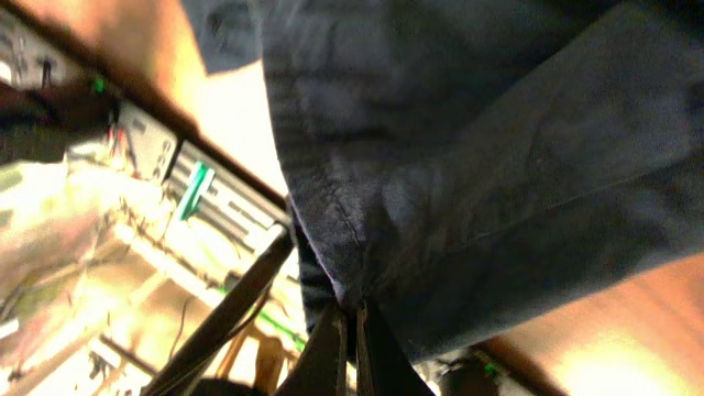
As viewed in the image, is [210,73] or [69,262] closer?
[210,73]

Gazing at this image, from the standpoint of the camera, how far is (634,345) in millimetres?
354

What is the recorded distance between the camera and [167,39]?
1.134 feet

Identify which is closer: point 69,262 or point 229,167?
point 229,167

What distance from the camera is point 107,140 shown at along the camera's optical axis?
0.375 m

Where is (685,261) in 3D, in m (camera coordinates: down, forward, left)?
(0.057, 0.309, -0.295)

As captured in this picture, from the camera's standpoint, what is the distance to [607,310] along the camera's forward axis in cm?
34.6

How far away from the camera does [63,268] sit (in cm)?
148.4

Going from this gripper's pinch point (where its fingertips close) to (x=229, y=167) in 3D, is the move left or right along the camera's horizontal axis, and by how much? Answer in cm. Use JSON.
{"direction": "left", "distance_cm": 13.0}

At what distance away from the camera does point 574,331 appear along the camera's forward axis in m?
0.364

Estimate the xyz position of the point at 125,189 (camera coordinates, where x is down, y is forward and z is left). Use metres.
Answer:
(-0.007, 0.389, 0.245)

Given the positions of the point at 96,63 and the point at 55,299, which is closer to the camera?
the point at 96,63

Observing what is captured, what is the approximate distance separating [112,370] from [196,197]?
2.263 meters

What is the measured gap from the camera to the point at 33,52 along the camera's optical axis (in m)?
0.360

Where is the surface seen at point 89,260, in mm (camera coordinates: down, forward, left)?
(299, 1657, 1214)

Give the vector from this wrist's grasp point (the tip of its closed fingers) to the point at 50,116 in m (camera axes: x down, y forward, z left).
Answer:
(-0.105, 0.212, 0.259)

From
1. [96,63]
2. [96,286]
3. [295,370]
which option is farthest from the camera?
[96,286]

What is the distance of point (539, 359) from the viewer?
38.8 cm

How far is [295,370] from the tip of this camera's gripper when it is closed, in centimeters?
3.4

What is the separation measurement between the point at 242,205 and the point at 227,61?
5.78 inches

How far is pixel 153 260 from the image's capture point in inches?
63.04

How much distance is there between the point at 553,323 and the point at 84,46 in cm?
56.9

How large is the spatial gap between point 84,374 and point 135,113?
2.486m

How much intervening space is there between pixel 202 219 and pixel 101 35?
214mm

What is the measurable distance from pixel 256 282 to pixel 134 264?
63.10 inches

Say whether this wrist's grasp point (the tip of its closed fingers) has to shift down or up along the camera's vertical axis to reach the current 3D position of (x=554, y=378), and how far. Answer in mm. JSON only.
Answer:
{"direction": "down", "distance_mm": 169}

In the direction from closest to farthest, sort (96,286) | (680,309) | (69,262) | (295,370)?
(295,370) → (680,309) → (69,262) → (96,286)
